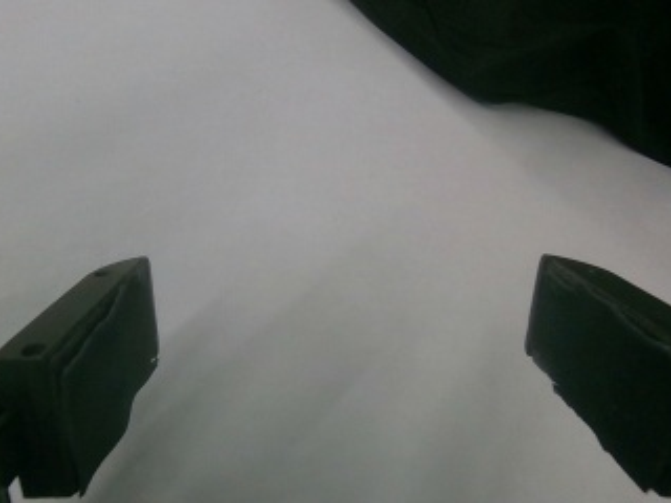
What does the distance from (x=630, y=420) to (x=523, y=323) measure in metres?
0.08

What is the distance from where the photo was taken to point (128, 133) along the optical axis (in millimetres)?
143

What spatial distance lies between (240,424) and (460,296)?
0.260 feet

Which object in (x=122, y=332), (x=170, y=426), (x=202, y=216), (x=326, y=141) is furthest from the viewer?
(x=326, y=141)

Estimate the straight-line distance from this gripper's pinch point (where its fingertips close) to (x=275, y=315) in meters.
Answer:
0.03

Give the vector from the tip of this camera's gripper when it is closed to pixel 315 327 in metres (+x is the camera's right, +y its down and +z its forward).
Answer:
(-0.006, 0.015, 0.018)

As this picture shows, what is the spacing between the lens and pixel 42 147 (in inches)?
5.23

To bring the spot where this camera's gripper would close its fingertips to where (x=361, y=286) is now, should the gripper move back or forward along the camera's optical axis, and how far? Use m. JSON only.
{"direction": "forward", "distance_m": 0.028}

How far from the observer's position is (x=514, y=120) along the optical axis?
0.20m

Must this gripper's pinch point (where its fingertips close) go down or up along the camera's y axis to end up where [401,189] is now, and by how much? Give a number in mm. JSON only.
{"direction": "up", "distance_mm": 29}

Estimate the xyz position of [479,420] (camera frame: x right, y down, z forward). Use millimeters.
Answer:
(41, 48, 133)

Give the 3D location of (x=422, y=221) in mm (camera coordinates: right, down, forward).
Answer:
(29, -10, 159)

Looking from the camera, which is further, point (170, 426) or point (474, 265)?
point (474, 265)

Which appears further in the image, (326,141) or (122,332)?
(326,141)

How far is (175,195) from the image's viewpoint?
13.8cm

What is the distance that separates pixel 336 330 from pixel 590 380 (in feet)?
0.22

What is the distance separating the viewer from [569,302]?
85 millimetres

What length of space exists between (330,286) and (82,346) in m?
0.08

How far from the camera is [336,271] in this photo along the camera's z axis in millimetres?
142

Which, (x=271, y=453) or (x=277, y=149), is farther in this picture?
(x=277, y=149)

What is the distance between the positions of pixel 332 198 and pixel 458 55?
0.10 meters

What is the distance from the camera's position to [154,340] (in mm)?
88

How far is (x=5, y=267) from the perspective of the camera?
0.376 ft

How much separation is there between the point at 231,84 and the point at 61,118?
0.06m

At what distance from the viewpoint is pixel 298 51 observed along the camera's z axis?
0.18 metres

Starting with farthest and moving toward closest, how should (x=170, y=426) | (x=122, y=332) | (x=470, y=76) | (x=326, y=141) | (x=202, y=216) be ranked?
(x=470, y=76)
(x=326, y=141)
(x=202, y=216)
(x=170, y=426)
(x=122, y=332)

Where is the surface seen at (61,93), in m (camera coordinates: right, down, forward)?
(-0.091, -0.053, 0.143)
